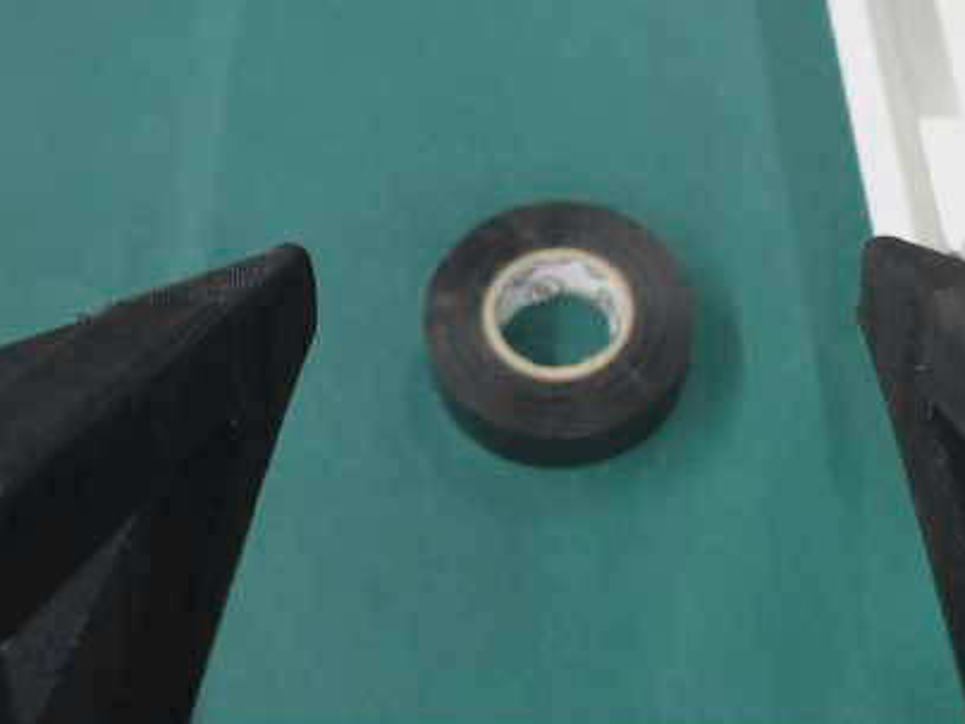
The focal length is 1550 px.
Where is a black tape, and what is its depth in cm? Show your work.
Location: (579, 414)
Edge pixels: (428, 334), (691, 334)
Size in the image = 691 − 428 = 263 px
Actual size ≈ 6.5 cm
Depth = focal length × actual size / size in the image = 1550 × 6.5 / 263 = 38.3 cm
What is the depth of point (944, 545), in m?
0.133
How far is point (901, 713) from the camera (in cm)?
34.6
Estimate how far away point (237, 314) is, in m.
0.133
